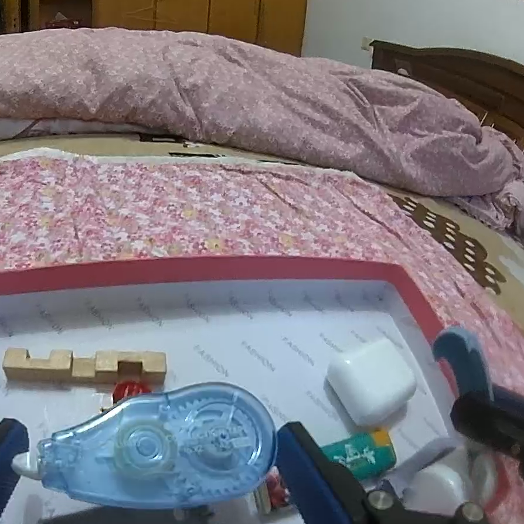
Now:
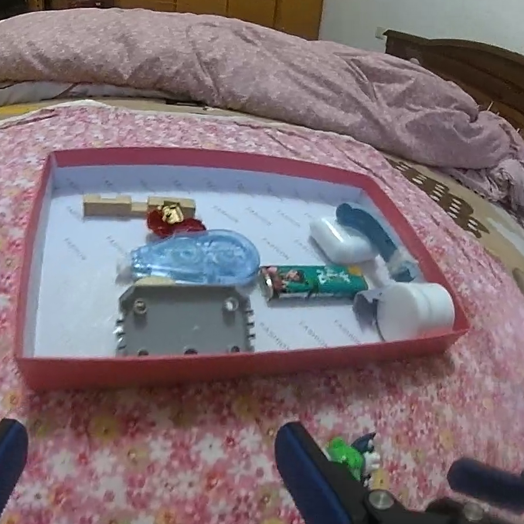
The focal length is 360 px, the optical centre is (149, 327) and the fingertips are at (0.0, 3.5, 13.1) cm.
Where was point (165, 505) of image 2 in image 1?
out of view
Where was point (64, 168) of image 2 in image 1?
out of view
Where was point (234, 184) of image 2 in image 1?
[224, 297]
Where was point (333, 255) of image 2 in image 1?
[357, 415]
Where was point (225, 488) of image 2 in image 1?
out of view
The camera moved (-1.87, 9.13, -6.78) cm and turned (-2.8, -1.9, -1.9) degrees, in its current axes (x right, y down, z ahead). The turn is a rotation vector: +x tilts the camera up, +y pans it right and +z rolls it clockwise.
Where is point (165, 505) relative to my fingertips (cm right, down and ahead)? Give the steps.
Same point in image 1: out of view, so can't triangulate
Estimated depth ≈ 13.9 cm
Right of the camera ≈ 0.7 cm
Down from the camera ≈ 7.6 cm
Offset = (right, down, depth) − fingertips = (0.7, 7.6, 13.9) − (0.0, 3.5, 13.1) = (0.7, 4.1, 0.8) cm
Between the fingers? no
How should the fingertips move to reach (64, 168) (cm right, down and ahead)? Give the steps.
Same point in image 1: out of view, so can't triangulate
Estimated depth ≈ 24.2 cm
Right of the camera ≈ -6.2 cm
Down from the camera ≈ -11.7 cm
Offset = (right, down, depth) − fingertips = (-6.2, -11.7, 24.2) − (0.0, 3.5, 13.1) = (-6.2, -15.2, 11.1) cm
Between the fingers? no
